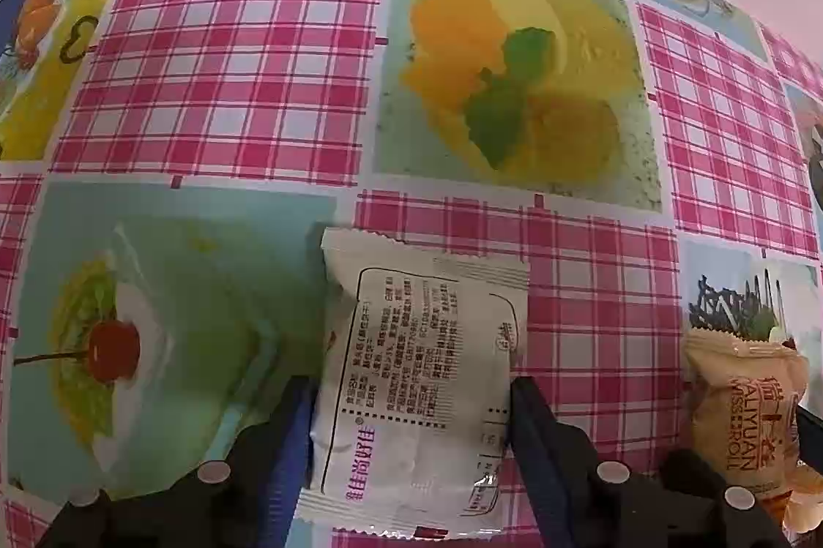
Suppose the white packet at pixel <428, 332> is rotated so it points at the tan packet at pixel <749, 385>. Does it then point right or left in the camera's view?
[A] right
[B] left
A
In a swap of the tan packet at pixel <749, 385> and the white packet at pixel <428, 332>, is the tan packet at pixel <749, 385>'s trip across the image toward the left or right?
[A] left
[B] right
A
